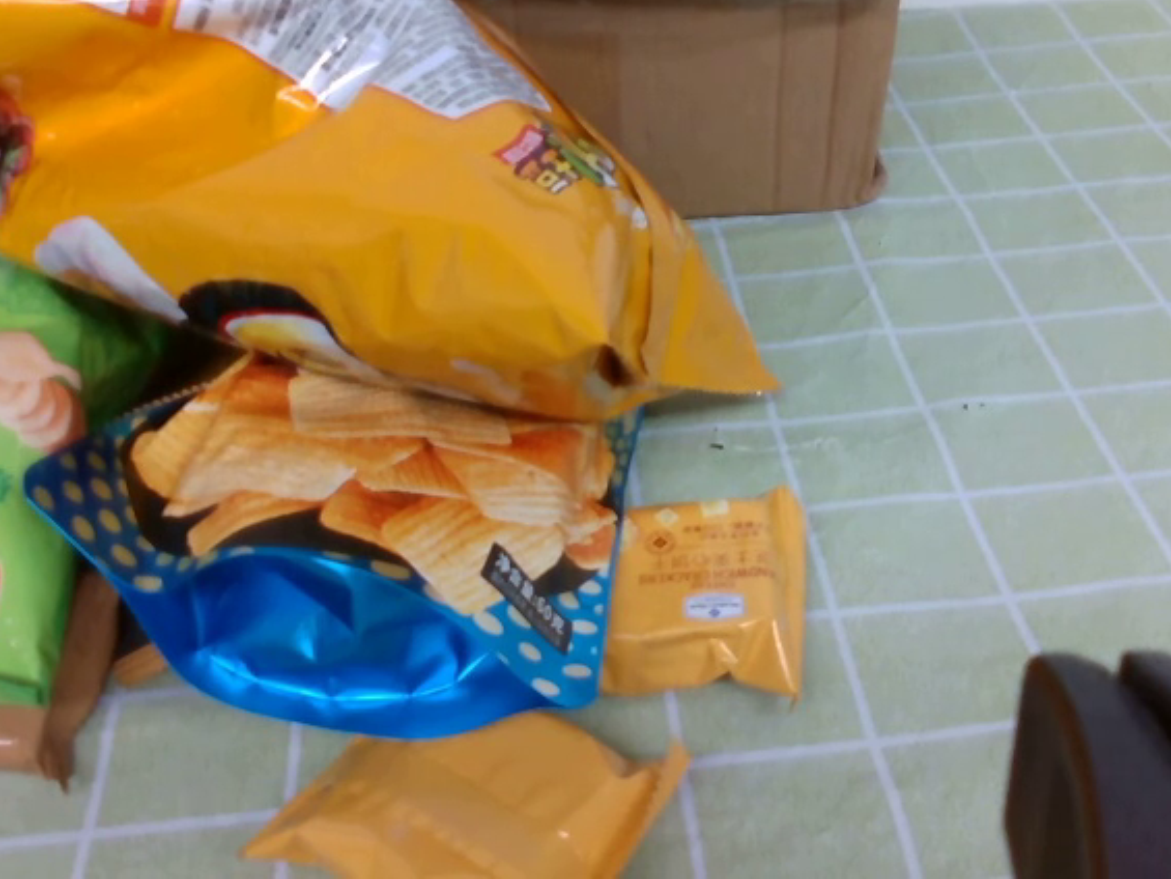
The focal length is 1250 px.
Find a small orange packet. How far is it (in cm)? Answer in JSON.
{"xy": [709, 573], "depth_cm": 31.7}
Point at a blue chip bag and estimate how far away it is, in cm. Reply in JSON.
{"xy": [419, 604], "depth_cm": 26.9}
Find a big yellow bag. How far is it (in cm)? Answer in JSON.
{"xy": [305, 162], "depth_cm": 27.3}
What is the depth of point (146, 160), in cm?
30.1
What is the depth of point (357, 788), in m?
0.281
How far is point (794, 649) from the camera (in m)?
0.307
